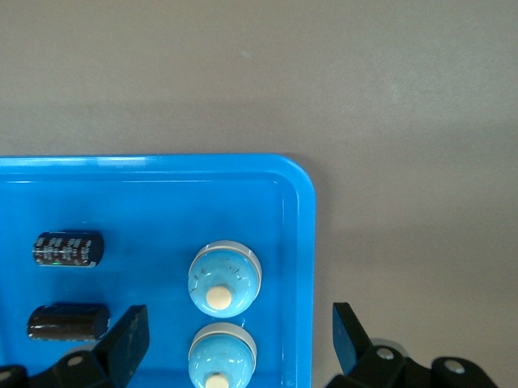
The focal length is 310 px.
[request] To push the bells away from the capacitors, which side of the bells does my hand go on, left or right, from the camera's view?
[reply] left
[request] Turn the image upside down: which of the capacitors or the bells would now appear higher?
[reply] the bells
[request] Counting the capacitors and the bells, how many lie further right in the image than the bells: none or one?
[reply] none
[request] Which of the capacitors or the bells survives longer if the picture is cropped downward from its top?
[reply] the bells
